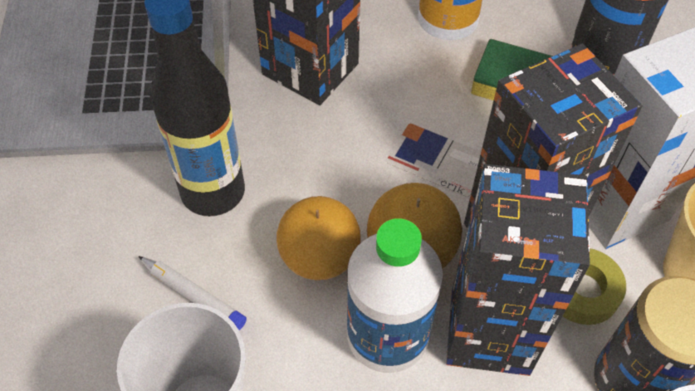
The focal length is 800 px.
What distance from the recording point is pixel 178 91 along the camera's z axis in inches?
23.51

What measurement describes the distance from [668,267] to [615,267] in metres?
0.046

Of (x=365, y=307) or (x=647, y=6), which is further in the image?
(x=647, y=6)

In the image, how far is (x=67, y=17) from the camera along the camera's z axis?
0.848 meters

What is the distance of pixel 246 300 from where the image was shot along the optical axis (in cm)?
68.1

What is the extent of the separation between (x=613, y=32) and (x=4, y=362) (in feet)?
2.035

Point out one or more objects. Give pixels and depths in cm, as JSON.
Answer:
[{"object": "card", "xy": [436, 158], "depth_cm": 76.3}, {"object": "box", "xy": [664, 133], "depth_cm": 57.5}, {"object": "bottle", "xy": [193, 109], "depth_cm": 60.8}]

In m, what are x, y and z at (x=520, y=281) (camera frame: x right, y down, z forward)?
(0.111, 0.055, 0.517)

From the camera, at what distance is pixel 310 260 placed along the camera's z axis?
647 millimetres

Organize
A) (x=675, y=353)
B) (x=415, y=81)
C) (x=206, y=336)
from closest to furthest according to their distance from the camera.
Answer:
1. (x=675, y=353)
2. (x=206, y=336)
3. (x=415, y=81)

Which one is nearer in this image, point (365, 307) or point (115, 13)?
point (365, 307)

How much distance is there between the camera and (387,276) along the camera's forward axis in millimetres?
545

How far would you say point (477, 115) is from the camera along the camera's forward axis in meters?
0.793

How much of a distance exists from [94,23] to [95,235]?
0.253 m

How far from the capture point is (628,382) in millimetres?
585

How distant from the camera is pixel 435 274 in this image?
56.4 centimetres

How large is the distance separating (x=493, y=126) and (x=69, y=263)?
0.382 meters

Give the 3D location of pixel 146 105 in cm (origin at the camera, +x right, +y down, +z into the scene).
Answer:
(-19.5, -8.8, 78.2)
